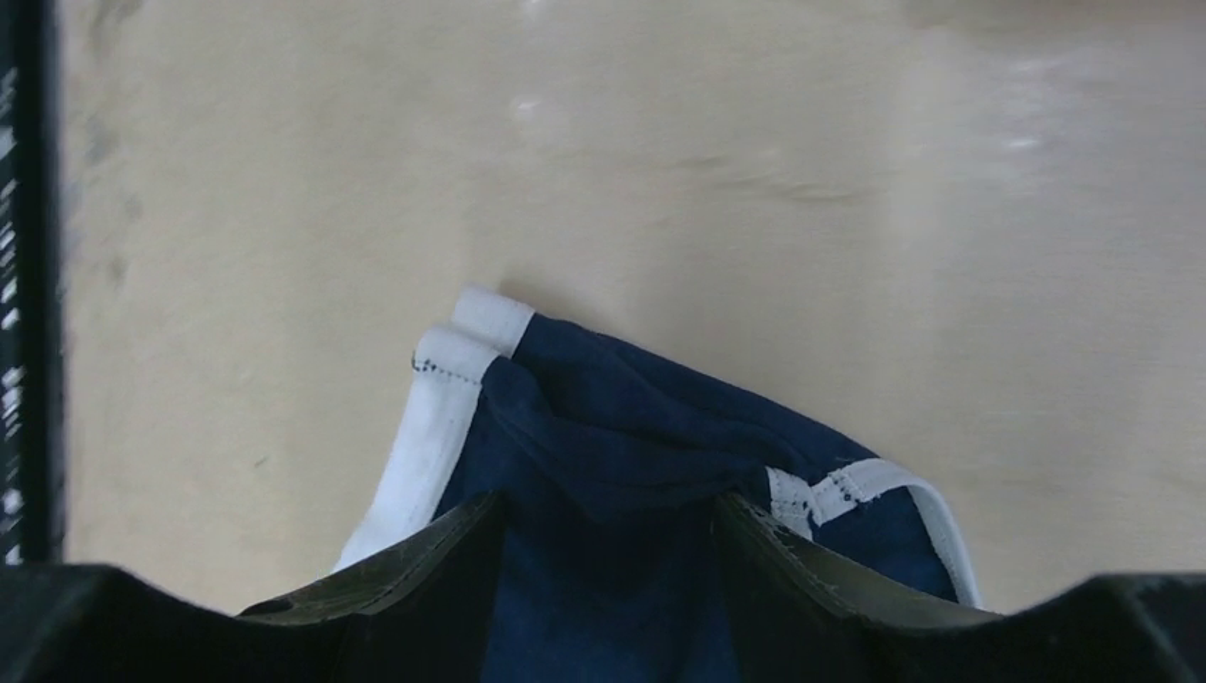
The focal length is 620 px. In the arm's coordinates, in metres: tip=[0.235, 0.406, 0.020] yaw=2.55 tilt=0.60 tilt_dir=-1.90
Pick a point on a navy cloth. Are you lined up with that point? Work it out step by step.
Navy cloth: at (613, 437)
Going straight down, the gripper lands at: (604, 501)
Offset right in the picture ≈ 0.002 m
Offset up in the picture ≈ 0.016 m
Picture right, in the arm's axes = (cos(yaw), sin(yaw)) = (cos(2.55), sin(2.55)) = (-0.830, 0.558)
Picture up, in the arm's axes = (-sin(yaw), cos(yaw)) = (-0.558, -0.830)
Move = offset right × picture right + offset up × picture up = 0.002 × (-0.830, 0.558) + 0.016 × (-0.558, -0.830) = (-0.011, -0.012) m
Goal = tip + move = (0.235, 0.406) + (-0.011, -0.012) = (0.224, 0.394) m
Distance to move = √((-0.011)² + (-0.012)²) = 0.016 m
Lined up (within 0.02 m)? 0.016 < 0.02, so yes
